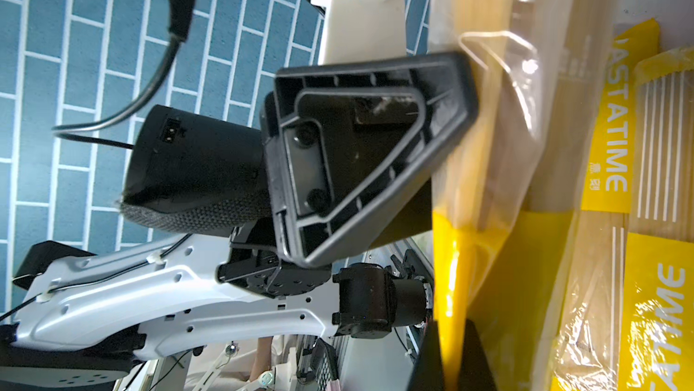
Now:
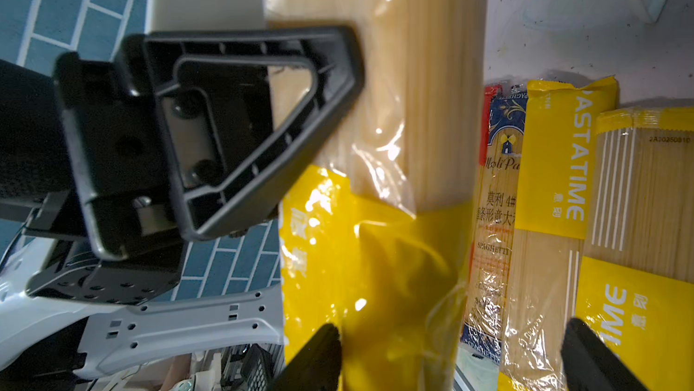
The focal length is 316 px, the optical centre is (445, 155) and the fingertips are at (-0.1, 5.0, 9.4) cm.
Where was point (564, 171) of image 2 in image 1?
[600, 137]
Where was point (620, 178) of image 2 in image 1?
[668, 134]
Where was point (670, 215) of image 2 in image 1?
out of view
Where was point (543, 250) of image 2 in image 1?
[581, 229]
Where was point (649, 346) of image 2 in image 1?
out of view
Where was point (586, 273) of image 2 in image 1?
[633, 252]
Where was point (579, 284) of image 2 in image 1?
[626, 265]
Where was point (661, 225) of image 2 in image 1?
out of view
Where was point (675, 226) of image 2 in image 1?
out of view
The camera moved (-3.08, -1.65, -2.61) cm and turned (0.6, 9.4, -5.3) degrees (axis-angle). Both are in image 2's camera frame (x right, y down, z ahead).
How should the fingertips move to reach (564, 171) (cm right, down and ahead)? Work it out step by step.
Same point in image 1: (600, 137)
Lens distortion: small
Without the rotation = (600, 137) rotated by (-0.6, -9.4, 5.3) degrees = (541, 153)
Disparity in x = 541 - 564 = -23 px
Pixels from centre = 541 - 445 = 96 px
Depth = (focal length × move right - pixels from centre × move ahead) / disparity = (316 × (-3.08) - 96 × (-2.61)) / (-23) = (-973.28 - (-250.56)) / (-23) = -722.72 / (-23) = 31.4 cm
Right of the camera ≈ 11.7 cm
Down from the camera ≈ 1.5 cm
From the fingertips = (right, down, depth) - fingertips = (11.7, 1.5, 31.4) - (-0.1, 5.0, 9.4) = (11.8, -3.5, 22.0) cm
Between the fingers? no
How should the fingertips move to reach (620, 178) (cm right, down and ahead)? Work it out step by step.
Same point in image 1: (668, 134)
Lens distortion: small, but non-square pixels can throw off triangulation
Depth by eye ≈ 27.1 cm
Right of the camera ≈ 15.0 cm
Down from the camera ≈ 1.8 cm
From the fingertips = (right, down, depth) - fingertips = (15.0, 1.8, 27.1) - (-0.1, 5.0, 9.4) = (15.1, -3.2, 17.7) cm
Between the fingers? no
